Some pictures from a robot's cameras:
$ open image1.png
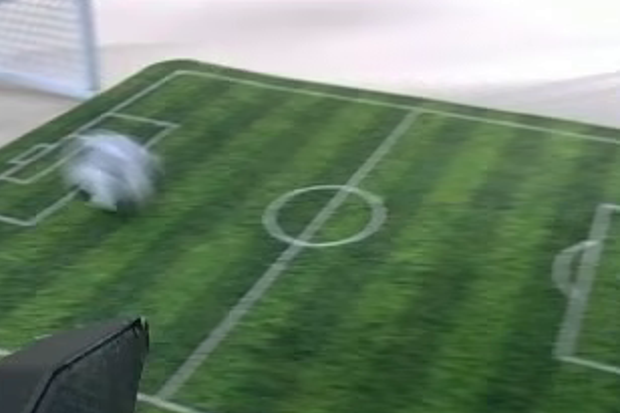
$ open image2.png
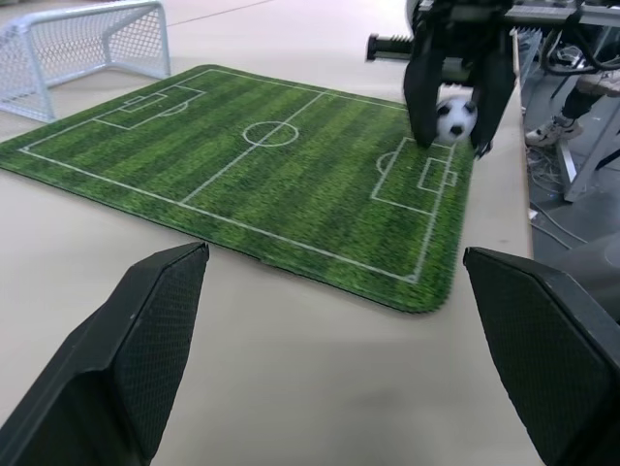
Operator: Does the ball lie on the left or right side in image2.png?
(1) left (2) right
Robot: (2) right
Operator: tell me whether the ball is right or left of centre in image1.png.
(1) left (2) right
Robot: (1) left
